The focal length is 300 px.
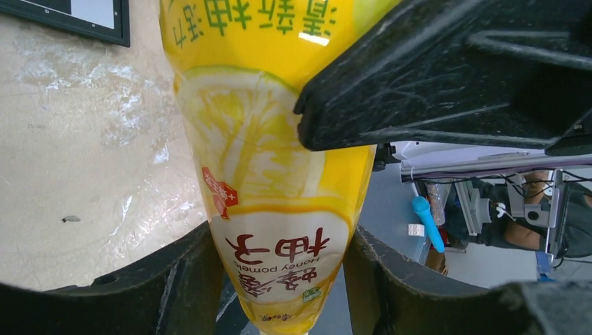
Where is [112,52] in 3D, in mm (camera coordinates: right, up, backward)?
(-208, 130, -327)

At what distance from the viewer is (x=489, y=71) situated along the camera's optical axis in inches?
2.62

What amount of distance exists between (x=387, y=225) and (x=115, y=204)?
62.4 cm

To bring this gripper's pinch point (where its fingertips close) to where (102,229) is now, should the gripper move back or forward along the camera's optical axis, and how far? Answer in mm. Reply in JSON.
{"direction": "forward", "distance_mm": 158}

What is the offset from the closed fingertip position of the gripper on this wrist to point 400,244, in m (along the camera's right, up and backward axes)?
(0.282, -0.180, -0.673)

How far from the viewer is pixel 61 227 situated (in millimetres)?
281

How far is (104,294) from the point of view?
5.2 cm

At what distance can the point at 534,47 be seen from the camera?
0.06 m

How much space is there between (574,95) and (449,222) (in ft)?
5.32

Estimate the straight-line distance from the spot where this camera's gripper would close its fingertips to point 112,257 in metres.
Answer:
0.26

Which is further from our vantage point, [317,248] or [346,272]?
[346,272]

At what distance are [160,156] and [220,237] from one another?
30.0 cm

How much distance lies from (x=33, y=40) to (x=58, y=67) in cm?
2.8

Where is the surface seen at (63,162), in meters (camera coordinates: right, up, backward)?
(-0.230, 0.008, -0.286)

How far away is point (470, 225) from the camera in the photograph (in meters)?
1.38

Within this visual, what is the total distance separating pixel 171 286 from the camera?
0.07m

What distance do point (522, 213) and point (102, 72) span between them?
0.95 meters

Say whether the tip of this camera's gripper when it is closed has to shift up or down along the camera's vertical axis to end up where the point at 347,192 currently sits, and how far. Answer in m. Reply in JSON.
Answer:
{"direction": "up", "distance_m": 0.018}

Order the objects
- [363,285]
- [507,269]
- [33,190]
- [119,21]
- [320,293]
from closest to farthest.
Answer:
[363,285], [320,293], [33,190], [119,21], [507,269]

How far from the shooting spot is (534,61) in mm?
68

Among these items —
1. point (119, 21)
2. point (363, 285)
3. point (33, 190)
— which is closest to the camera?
point (363, 285)

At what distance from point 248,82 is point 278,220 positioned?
0.131 feet

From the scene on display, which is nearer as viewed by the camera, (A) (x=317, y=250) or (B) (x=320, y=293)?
(A) (x=317, y=250)

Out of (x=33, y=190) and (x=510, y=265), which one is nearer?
(x=33, y=190)

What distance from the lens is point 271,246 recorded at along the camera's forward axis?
0.305 feet

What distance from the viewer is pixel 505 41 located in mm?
61

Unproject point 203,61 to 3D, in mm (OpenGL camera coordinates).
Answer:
(-20, 23, -63)
